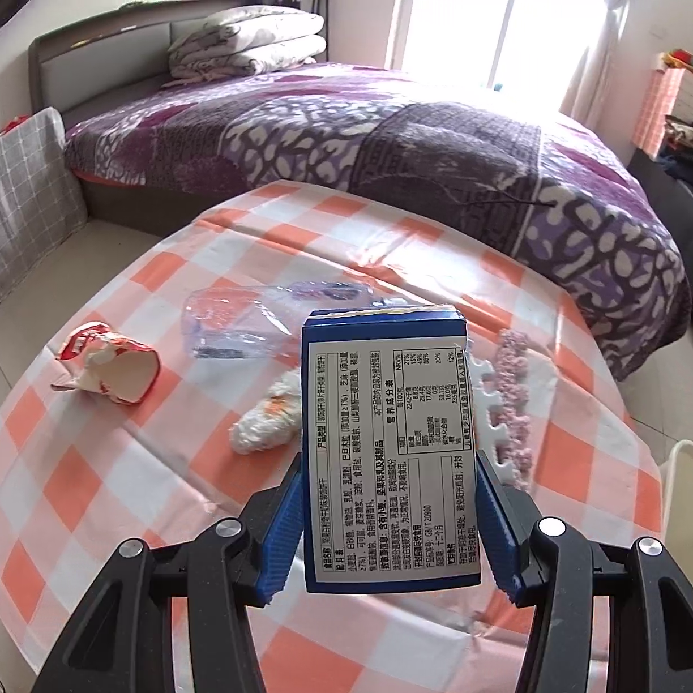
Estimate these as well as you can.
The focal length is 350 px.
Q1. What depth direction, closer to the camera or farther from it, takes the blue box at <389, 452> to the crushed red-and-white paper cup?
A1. Farther

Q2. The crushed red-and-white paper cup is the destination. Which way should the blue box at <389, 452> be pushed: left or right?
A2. Left

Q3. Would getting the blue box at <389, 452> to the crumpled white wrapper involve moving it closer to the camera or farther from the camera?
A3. Farther

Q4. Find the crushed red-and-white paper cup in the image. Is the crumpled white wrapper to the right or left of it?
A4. Right

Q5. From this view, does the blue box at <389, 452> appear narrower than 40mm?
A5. No

